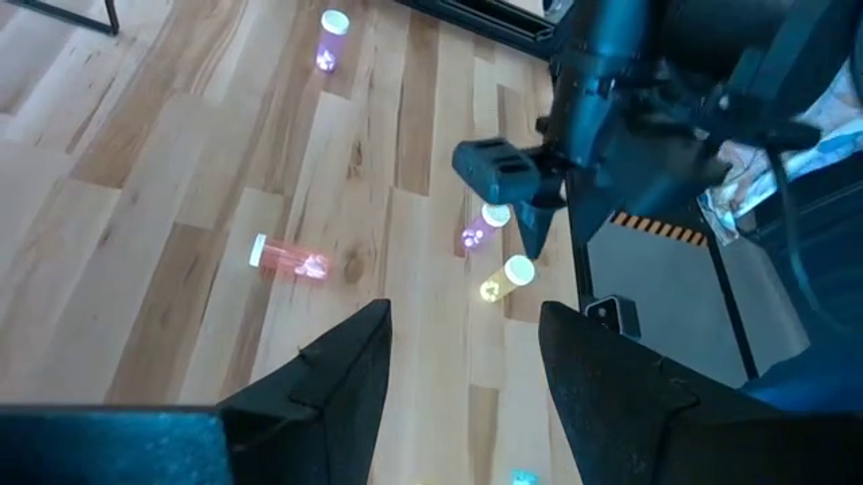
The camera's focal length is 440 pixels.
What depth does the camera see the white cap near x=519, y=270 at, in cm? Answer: 39.3
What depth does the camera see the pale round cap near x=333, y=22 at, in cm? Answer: 44.3
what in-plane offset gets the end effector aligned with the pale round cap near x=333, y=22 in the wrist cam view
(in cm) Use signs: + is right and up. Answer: -11.4, 11.9
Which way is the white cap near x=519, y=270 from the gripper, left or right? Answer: right
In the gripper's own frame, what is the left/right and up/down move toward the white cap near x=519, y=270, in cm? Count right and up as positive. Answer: 6.6, -9.9
